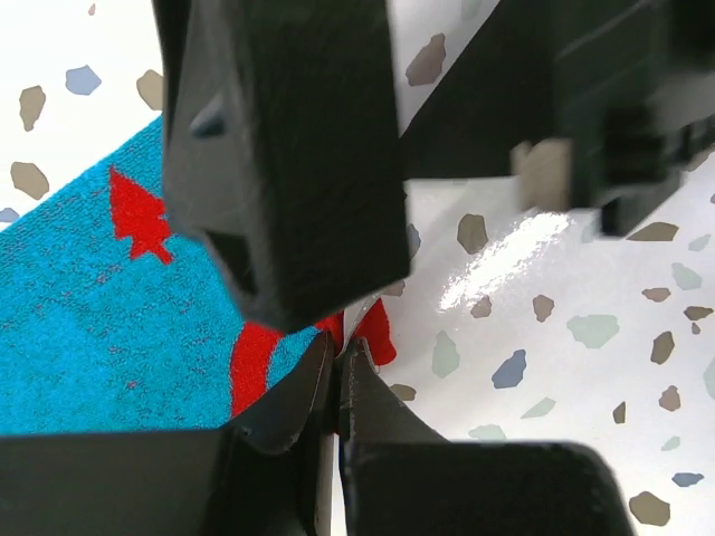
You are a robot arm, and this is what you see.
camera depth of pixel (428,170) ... 159 mm.
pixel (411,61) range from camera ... 165 mm.
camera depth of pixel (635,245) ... 169 mm.
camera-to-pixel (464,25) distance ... 161 mm.
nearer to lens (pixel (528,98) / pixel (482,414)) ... Pixel (528,98).
